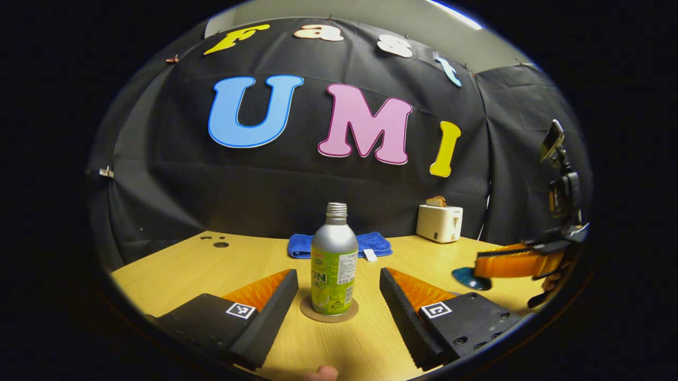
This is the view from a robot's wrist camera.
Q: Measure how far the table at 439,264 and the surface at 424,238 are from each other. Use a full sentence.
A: Measured point to point, the table at 439,264 and the surface at 424,238 are 26.1 cm apart.
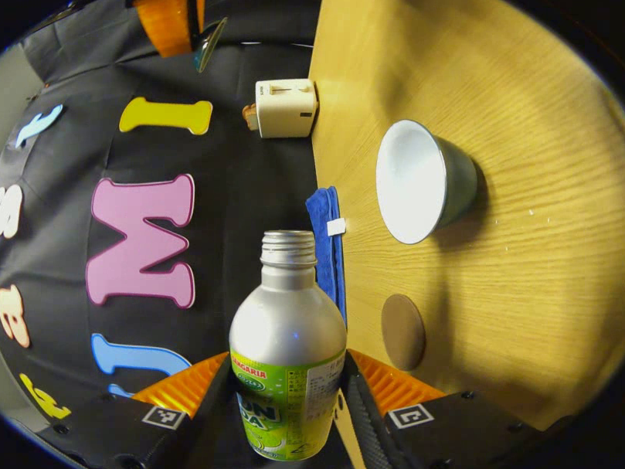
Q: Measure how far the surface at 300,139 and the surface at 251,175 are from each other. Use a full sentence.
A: Measured point to point, the surface at 300,139 and the surface at 251,175 are 16.6 cm apart.
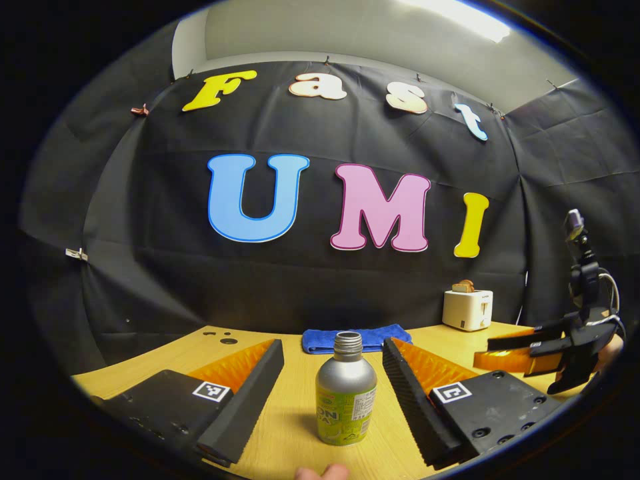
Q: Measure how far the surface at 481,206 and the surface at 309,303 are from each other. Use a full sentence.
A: Measured point to point, the surface at 481,206 and the surface at 309,303 are 76.1 cm apart.
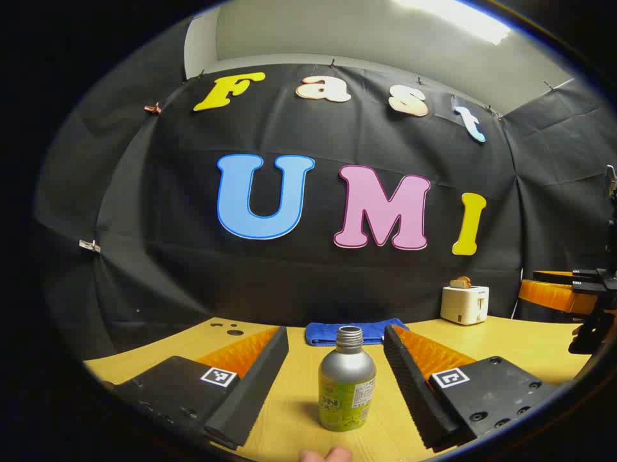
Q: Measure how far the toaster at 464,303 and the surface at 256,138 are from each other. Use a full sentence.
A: Measured point to point, the toaster at 464,303 and the surface at 256,138 are 99.3 cm apart.
